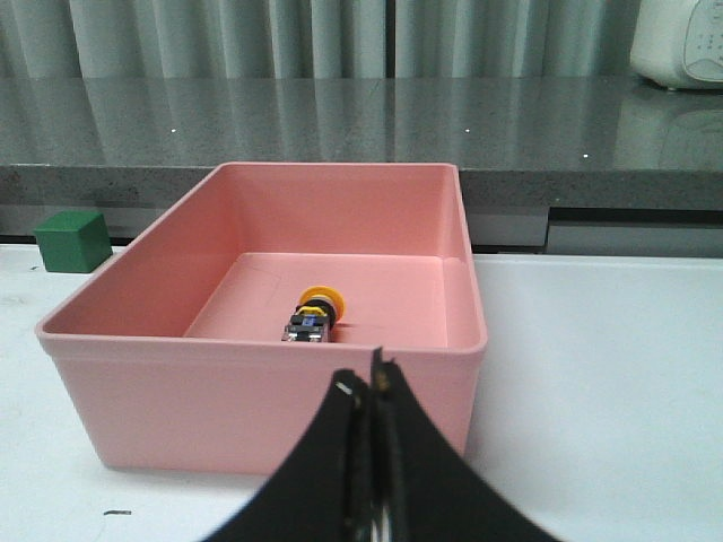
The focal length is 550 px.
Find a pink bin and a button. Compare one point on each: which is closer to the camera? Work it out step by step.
Pink bin: at (338, 172), depth ≈ 55.6 cm
Button: at (314, 314), depth ≈ 42.0 cm
Comparison: 42.0 < 55.6
Answer: button
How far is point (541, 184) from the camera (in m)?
0.558
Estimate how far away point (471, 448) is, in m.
0.351
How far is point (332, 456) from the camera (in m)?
0.079
